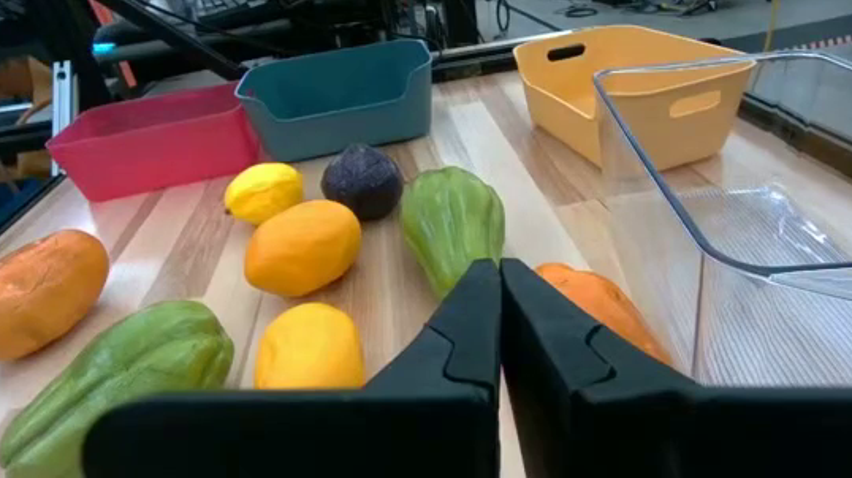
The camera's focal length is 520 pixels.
How far are the tips of the gripper jaws from the green squash at (450,209)? Round it.
22 centimetres
fingertips to the yellow fruit at (309,345), full move in tool frame pls
Round it.
7 centimetres to the left, 9 centimetres down and 10 centimetres forward
